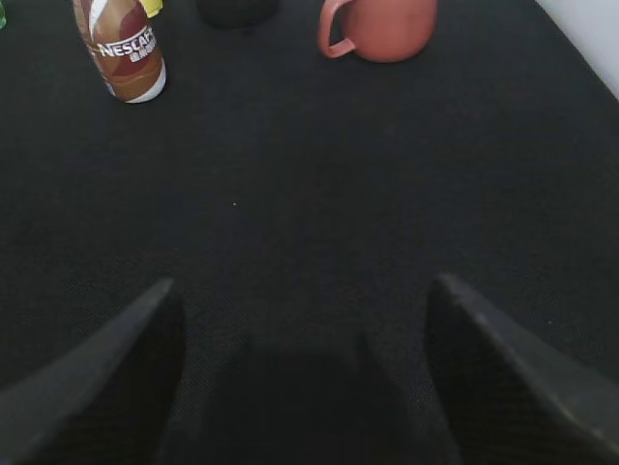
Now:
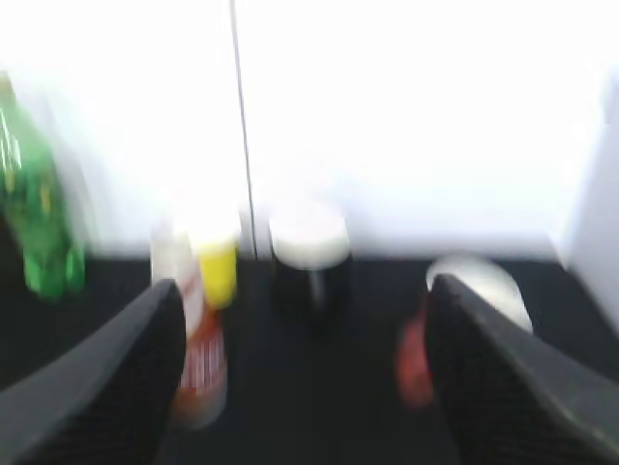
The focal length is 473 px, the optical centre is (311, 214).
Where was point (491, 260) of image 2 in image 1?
out of view
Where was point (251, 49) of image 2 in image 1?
out of view
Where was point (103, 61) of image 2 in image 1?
out of view
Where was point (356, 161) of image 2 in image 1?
out of view
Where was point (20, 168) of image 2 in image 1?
out of view
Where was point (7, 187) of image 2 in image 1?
out of view
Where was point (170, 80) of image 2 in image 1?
out of view
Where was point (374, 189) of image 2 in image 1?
out of view
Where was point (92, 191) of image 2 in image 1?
out of view
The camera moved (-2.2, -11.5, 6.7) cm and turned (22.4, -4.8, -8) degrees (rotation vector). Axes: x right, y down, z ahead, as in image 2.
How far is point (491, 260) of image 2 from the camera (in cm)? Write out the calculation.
In image 1: out of view, so can't triangulate
Depth by eye ≈ 63.9 cm
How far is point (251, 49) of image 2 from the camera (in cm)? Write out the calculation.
In image 1: out of view, so can't triangulate
Depth by eye ≈ 55.1 cm
